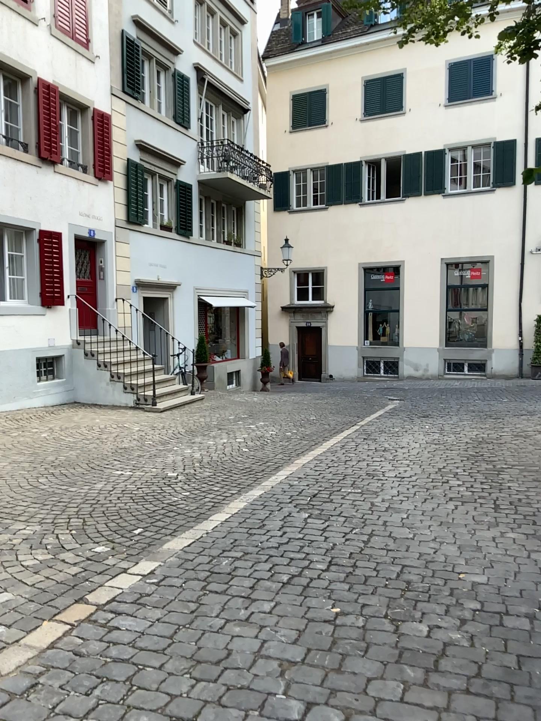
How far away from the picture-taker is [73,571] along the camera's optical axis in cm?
339

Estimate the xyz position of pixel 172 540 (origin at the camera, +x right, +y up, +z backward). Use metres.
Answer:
(-0.66, -1.20, -3.94)

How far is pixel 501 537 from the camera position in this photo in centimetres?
390

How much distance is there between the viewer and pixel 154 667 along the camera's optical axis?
2.41m

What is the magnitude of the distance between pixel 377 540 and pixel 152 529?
60.3 inches

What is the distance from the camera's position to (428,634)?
8.80ft

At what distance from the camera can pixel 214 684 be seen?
90.0 inches

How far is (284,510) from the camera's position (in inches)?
181

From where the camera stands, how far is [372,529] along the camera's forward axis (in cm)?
411

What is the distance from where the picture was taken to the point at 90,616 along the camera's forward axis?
9.42ft

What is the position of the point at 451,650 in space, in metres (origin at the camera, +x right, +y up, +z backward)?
(0.76, -1.24, -2.54)

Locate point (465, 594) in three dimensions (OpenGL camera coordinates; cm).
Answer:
(99, -121, -308)

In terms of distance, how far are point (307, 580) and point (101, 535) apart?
151 centimetres

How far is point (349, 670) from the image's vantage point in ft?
7.81
